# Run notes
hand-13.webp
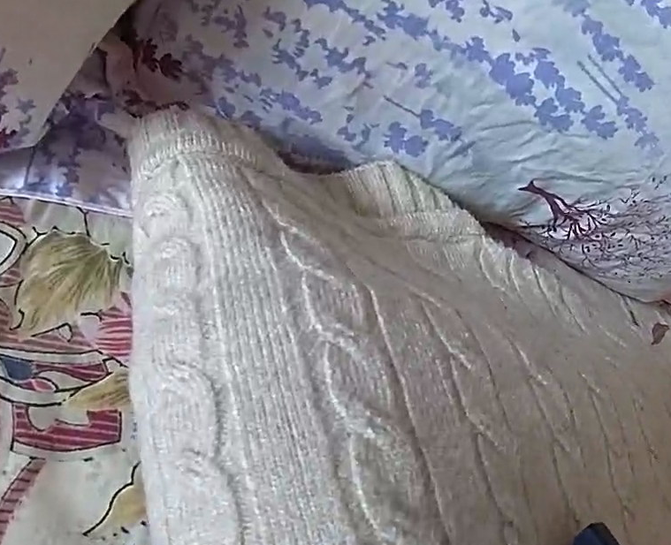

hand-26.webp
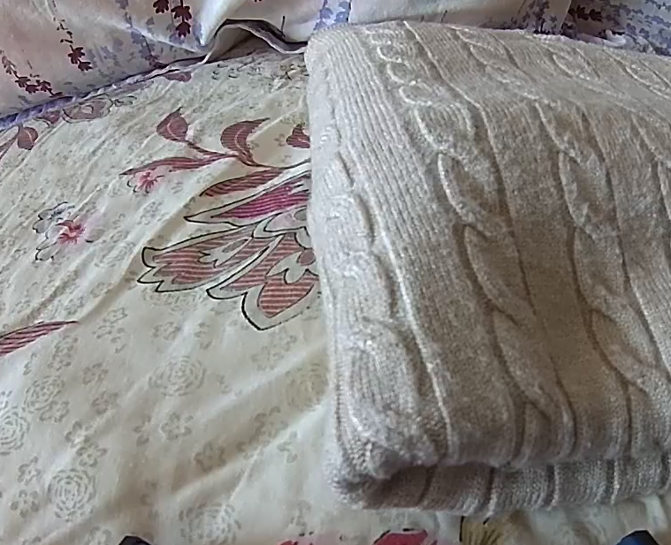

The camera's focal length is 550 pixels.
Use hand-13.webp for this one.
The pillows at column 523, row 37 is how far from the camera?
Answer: 15 cm
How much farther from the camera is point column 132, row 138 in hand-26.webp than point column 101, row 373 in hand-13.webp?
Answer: 12 cm
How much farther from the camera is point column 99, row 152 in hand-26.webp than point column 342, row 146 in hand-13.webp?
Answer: 6 cm
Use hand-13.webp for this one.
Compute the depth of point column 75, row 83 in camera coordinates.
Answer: 14 cm
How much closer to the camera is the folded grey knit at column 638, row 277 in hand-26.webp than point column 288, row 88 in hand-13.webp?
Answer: 6 cm
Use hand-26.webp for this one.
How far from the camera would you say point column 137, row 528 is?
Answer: 10 cm
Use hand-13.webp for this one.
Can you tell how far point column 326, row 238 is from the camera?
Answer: 13 cm
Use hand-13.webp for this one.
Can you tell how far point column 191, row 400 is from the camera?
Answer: 9 cm
